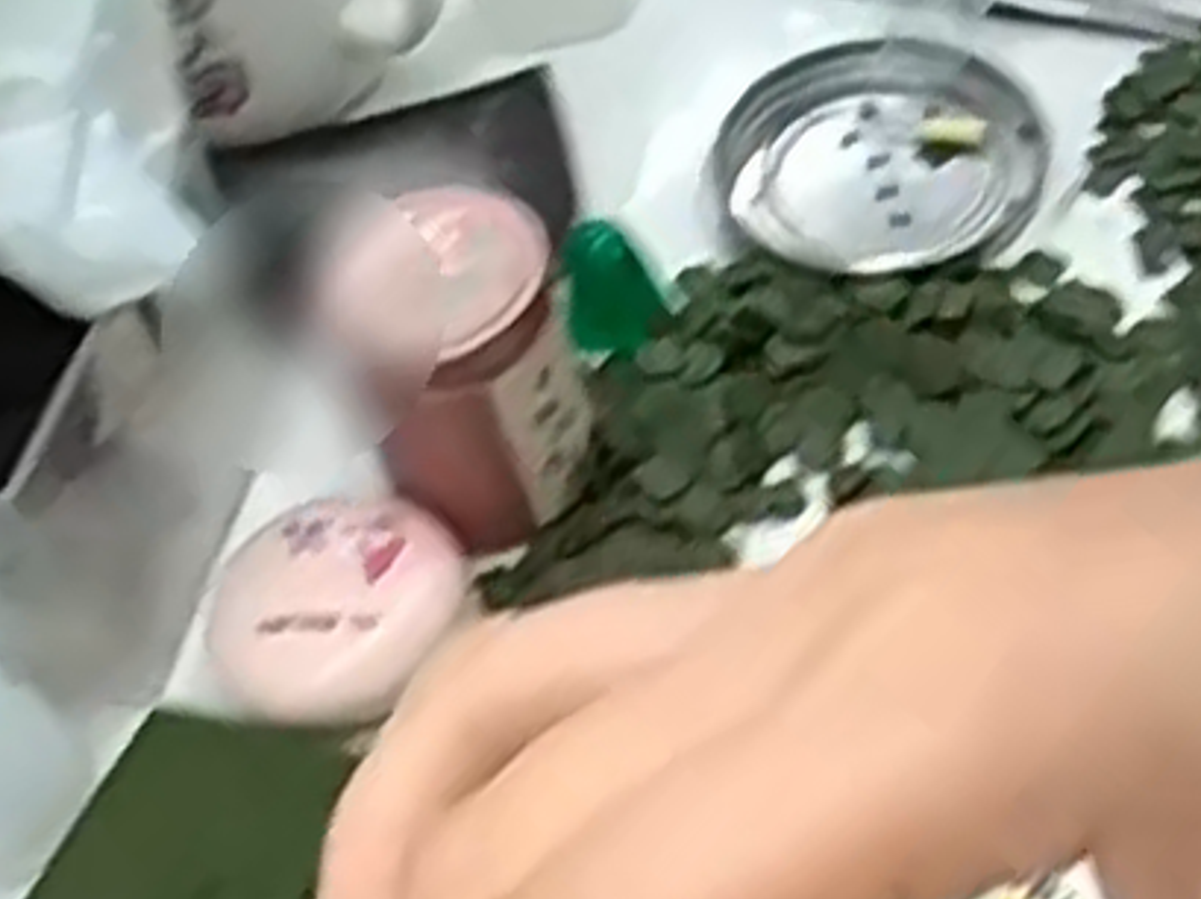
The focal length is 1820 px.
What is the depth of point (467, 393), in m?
0.341
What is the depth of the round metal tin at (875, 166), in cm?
44.6
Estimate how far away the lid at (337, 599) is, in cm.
35.5
